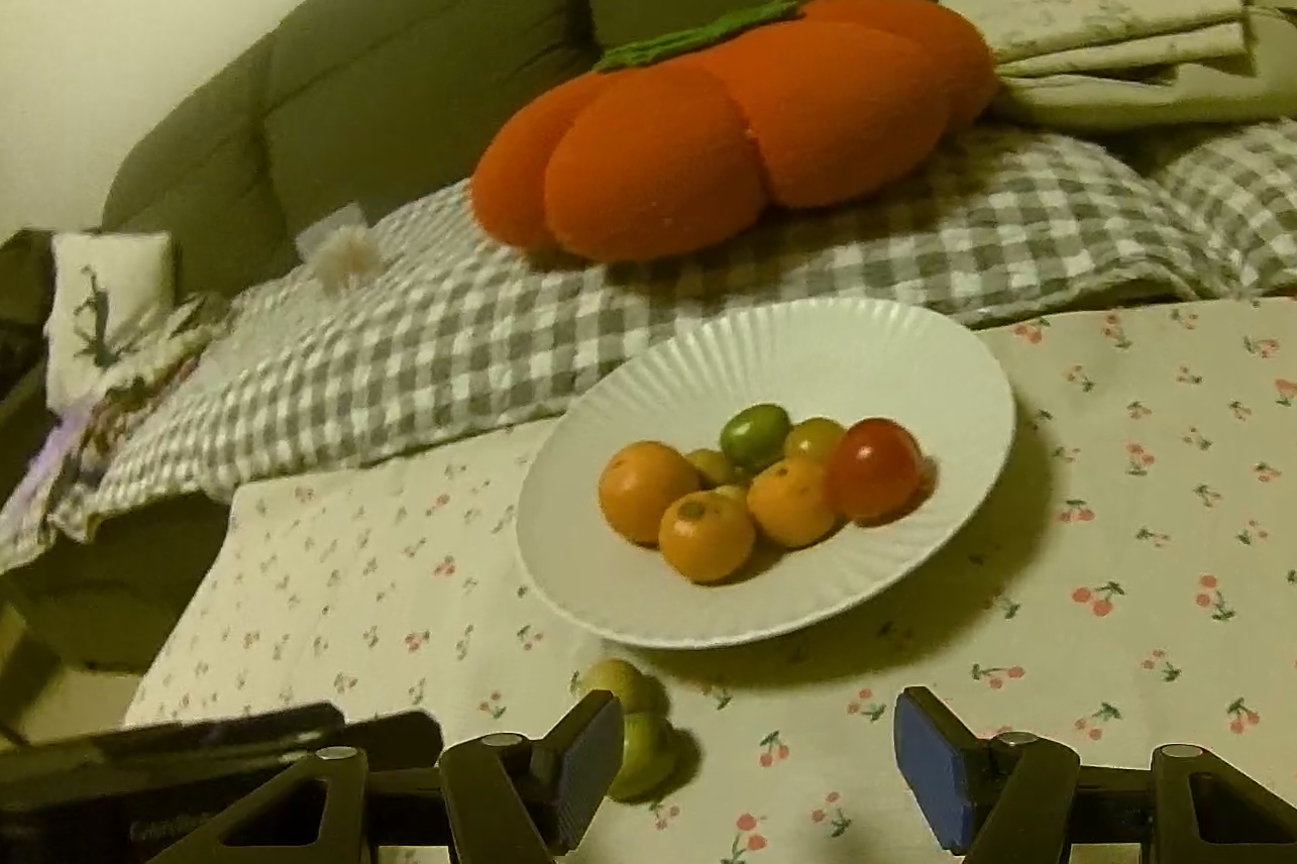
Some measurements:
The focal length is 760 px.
Operator: For someone facing the lens head-on, which arm, right or left, would have to reach across their body to touch the white plate @ <846, 361>?
A: left
B: right
Robot: B
Operator: At the same distance, could all of the red tomato @ <873, 470> be captured in a frame sized to just contain the large orange pumpkin cushion @ <655, 160>?
A: no
B: yes
Robot: B
Operator: On a crowded shelf, which would be easier to squeeze into a gap, the large orange pumpkin cushion @ <655, 160> or the red tomato @ <873, 470>?
A: the large orange pumpkin cushion
B: the red tomato
Robot: B
